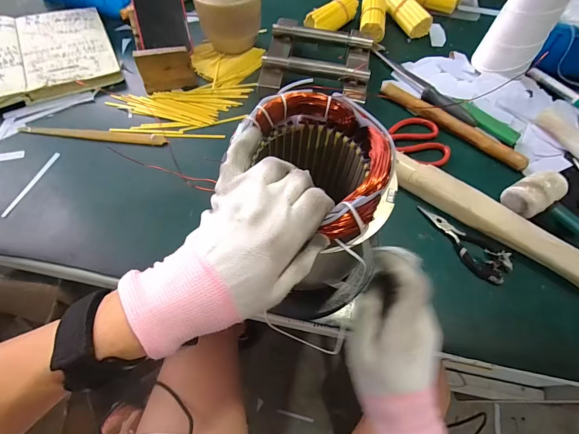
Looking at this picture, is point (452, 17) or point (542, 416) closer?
point (452, 17)

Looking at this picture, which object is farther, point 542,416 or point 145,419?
point 542,416

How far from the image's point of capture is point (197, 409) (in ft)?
1.56

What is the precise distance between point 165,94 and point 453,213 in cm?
47.7

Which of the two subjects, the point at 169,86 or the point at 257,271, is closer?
the point at 257,271

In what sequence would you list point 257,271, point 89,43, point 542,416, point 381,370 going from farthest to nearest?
point 542,416
point 89,43
point 381,370
point 257,271

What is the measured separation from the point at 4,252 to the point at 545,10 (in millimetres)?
823

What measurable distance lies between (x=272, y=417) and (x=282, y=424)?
0.03 m

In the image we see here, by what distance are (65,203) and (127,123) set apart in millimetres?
152

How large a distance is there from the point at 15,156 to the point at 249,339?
781mm

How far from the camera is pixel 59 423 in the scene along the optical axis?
2.099 ft

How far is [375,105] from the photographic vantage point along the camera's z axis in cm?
55.2

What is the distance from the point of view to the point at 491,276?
39.3cm

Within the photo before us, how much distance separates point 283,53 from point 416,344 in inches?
19.67

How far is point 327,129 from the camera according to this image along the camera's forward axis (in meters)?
0.31

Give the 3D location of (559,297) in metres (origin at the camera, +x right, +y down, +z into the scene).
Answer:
(0.327, 0.097, 0.391)

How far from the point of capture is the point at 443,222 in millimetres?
428

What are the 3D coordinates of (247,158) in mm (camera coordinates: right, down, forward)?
(-31, -43, 235)

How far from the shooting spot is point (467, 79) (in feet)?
1.80

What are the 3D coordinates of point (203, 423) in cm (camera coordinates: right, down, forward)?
(-12.5, 29.9, 46.3)

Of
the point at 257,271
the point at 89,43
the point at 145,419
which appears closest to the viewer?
the point at 257,271

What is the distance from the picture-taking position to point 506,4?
1.685 feet

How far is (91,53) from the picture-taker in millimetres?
534
